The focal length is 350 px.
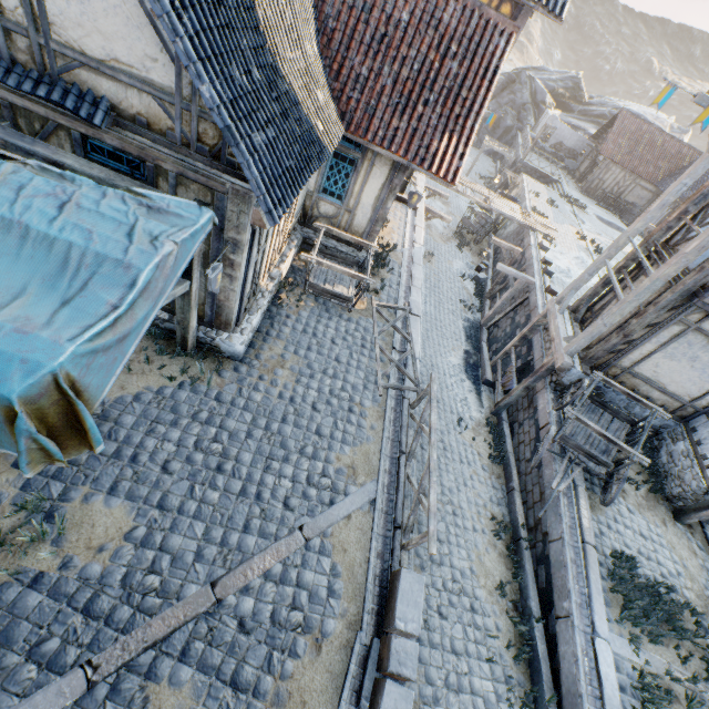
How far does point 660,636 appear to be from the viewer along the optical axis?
668 centimetres

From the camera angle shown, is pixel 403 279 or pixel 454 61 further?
pixel 403 279

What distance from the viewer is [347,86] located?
8.34m

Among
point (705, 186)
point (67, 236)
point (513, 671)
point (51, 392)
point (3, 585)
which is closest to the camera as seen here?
point (51, 392)

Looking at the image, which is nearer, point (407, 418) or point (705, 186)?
point (407, 418)

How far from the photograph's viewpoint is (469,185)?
1992 centimetres

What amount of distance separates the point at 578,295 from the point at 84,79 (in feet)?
59.2

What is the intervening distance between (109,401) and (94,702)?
385cm

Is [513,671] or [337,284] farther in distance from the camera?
[337,284]

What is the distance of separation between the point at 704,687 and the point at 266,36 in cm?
1352

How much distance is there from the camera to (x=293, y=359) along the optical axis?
7.88 metres

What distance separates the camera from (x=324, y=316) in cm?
914

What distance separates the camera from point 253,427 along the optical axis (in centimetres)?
654

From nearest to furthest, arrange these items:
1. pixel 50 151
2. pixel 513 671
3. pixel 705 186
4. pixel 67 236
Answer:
pixel 67 236, pixel 50 151, pixel 513 671, pixel 705 186

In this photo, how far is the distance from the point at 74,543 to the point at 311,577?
323 cm

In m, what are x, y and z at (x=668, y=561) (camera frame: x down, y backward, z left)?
(4.71, -8.09, -7.16)

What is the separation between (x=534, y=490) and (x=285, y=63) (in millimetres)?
10886

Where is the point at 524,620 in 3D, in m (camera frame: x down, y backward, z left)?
(5.40, -7.18, -3.44)

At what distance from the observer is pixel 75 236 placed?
150 inches

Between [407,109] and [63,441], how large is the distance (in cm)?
942

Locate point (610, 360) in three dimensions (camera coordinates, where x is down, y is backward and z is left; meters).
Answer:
(0.17, -9.74, -7.05)

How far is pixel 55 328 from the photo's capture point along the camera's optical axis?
10.3ft

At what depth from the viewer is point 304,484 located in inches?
244
